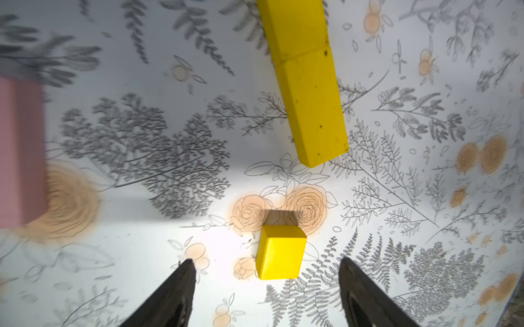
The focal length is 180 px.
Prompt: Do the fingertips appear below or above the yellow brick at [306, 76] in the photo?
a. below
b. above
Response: a.

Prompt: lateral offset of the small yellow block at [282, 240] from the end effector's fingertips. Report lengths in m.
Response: Right by 0.012 meters

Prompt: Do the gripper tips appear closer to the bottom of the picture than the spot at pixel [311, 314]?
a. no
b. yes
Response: a.

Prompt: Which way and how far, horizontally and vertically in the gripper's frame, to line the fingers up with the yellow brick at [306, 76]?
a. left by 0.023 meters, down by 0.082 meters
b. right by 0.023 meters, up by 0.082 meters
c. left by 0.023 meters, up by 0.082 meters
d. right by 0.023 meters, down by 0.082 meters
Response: b.

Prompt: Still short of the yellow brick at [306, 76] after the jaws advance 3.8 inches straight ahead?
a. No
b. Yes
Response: a.

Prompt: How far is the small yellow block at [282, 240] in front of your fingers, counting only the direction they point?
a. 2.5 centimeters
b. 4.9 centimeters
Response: a.

